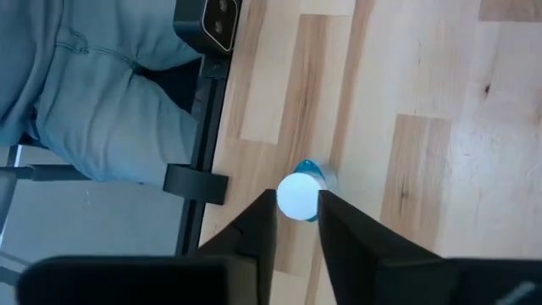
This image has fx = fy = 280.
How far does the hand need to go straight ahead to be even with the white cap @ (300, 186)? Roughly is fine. Still 0.02 metres.
